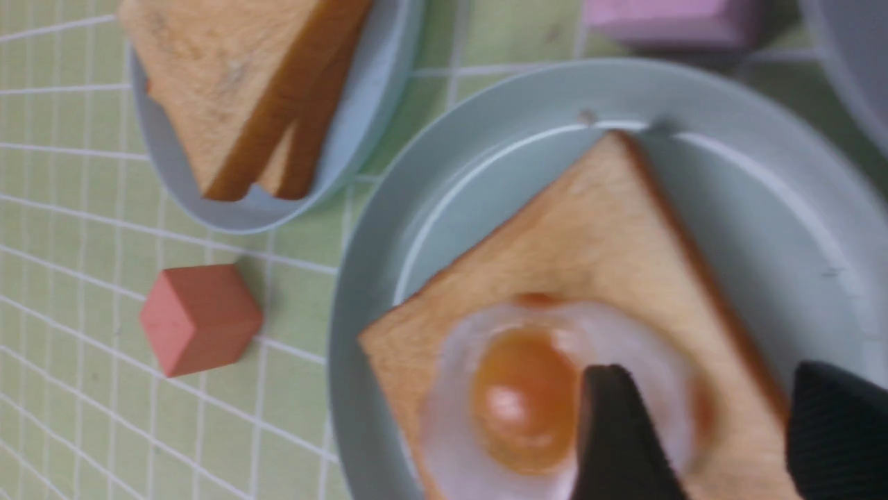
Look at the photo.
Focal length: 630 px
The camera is 184 millimetres above the tabletop.
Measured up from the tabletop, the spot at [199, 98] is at 35 millimetres.
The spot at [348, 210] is 0 millimetres above the tabletop.
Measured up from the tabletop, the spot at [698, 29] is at 26 millimetres.
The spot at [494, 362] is 25 millimetres above the tabletop.
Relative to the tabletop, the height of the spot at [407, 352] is 20 millimetres.
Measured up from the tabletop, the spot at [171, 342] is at 35 millimetres.
